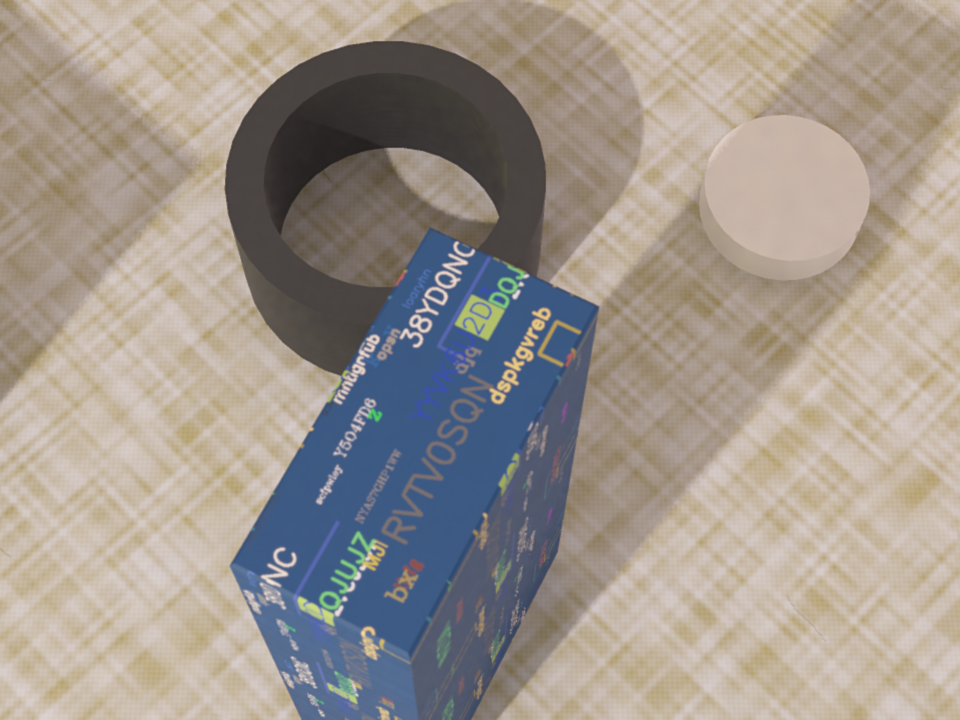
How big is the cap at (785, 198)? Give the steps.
Physical size ≈ 5.4 cm
Edge pixels: (704, 175), (863, 220)
Apparent size = √((863 - 704)² + (220 - 175)²) = 165 px
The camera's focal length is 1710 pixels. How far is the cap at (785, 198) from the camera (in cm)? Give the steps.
Distance = focal length × physical size / apparent size = 1710 × 5.4 / 165 = 56.0 cm
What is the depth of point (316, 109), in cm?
55.2
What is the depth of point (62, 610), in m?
0.527
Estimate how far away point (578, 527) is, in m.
0.538
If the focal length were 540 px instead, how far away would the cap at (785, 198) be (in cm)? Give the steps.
Distance = focal length × physical size / apparent size = 540 × 5.4 / 165 = 17.7 cm
